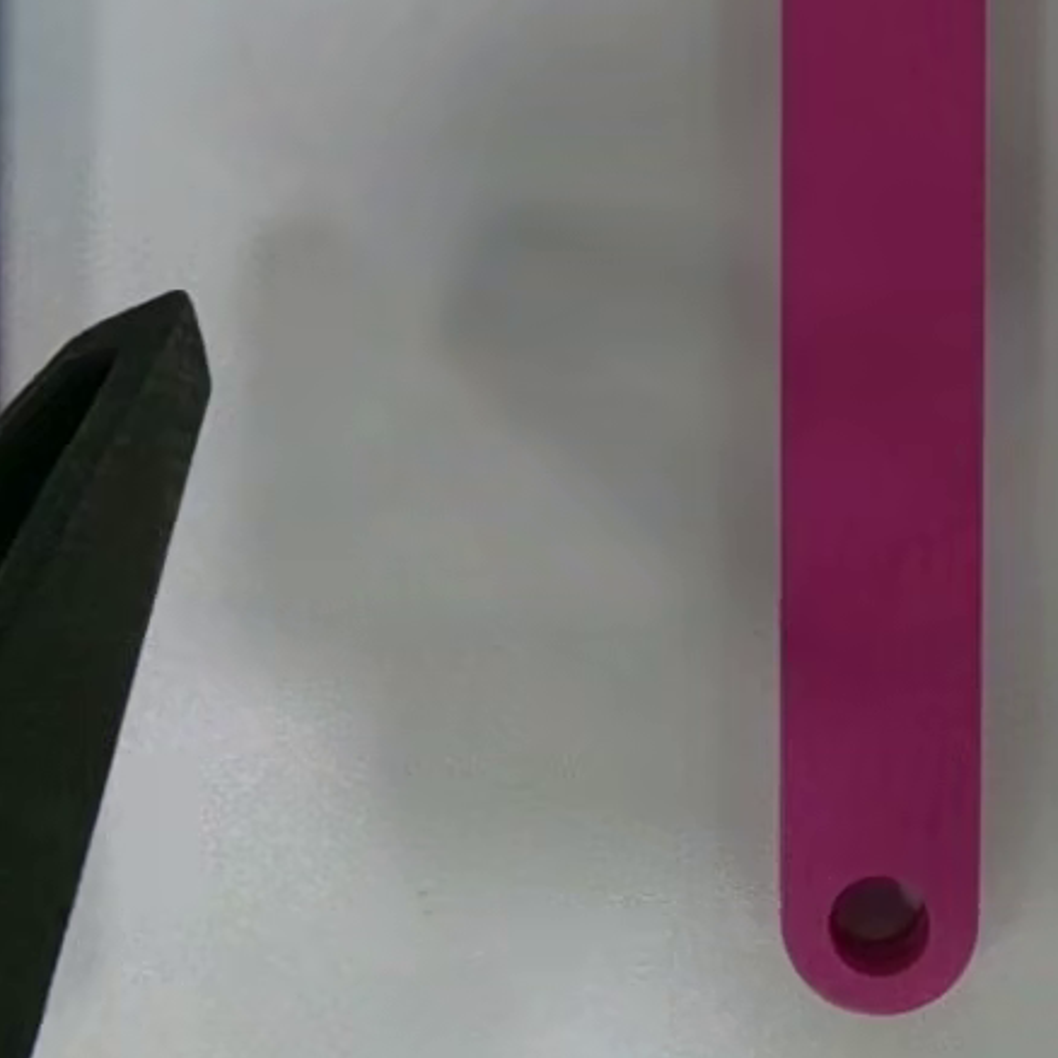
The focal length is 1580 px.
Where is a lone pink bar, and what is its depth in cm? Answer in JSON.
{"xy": [885, 281], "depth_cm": 13.8}
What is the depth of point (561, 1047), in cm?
15.0
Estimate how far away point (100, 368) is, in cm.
11.6
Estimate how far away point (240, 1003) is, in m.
0.152
